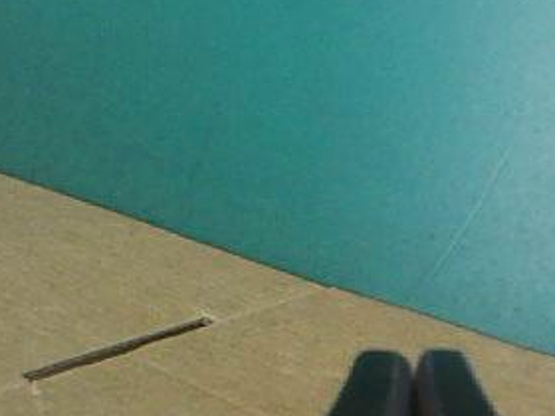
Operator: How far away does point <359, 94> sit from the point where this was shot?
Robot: 27.7 cm
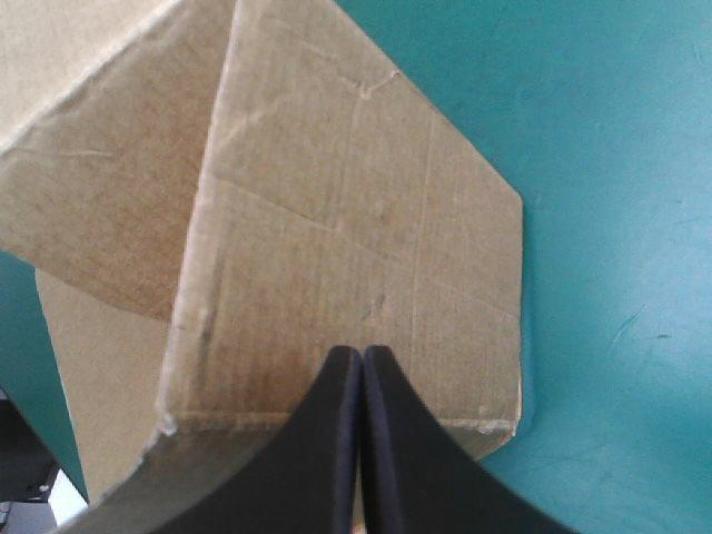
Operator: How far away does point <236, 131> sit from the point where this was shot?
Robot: 11.4 cm
